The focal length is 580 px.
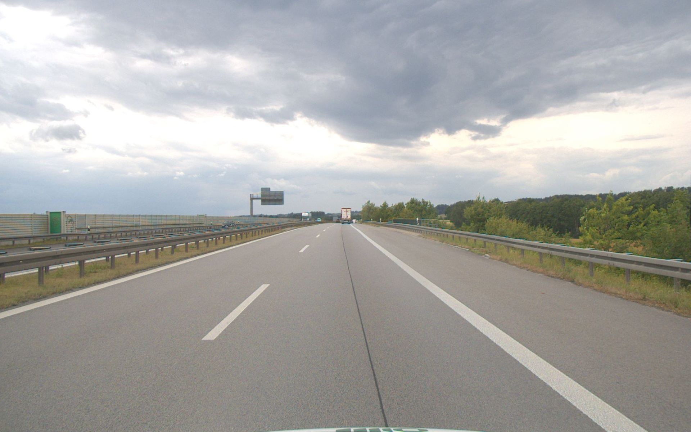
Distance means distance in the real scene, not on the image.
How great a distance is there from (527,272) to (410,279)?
4.05m

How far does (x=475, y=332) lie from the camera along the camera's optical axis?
7834 millimetres

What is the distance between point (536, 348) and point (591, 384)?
138 cm

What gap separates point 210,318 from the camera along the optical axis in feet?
29.0

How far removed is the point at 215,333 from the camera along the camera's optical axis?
7640mm

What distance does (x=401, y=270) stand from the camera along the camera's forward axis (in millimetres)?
16776

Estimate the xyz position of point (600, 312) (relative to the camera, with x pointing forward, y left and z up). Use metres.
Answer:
(9.45, -4.06, -1.55)

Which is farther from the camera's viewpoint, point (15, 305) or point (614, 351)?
point (15, 305)

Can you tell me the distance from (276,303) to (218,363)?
162 inches

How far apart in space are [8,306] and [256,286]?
15.6 feet

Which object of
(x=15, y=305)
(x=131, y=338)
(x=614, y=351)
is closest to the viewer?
(x=614, y=351)

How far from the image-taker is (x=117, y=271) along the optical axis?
16.2 meters

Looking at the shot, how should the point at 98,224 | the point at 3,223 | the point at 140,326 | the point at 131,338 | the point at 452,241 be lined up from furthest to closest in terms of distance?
1. the point at 98,224
2. the point at 3,223
3. the point at 452,241
4. the point at 140,326
5. the point at 131,338

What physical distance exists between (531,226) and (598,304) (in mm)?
30115

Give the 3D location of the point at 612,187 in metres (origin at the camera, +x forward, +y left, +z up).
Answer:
(24.90, -11.19, 1.00)

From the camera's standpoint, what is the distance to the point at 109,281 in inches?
546

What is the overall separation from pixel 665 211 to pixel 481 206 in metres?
21.1

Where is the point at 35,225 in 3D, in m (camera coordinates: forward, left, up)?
(44.44, 24.17, -0.97)

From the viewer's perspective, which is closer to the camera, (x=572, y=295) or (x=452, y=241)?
(x=572, y=295)

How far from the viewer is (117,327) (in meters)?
8.05

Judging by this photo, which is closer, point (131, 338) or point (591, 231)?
point (131, 338)

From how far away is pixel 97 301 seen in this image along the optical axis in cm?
1059

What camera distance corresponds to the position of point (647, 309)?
980 centimetres
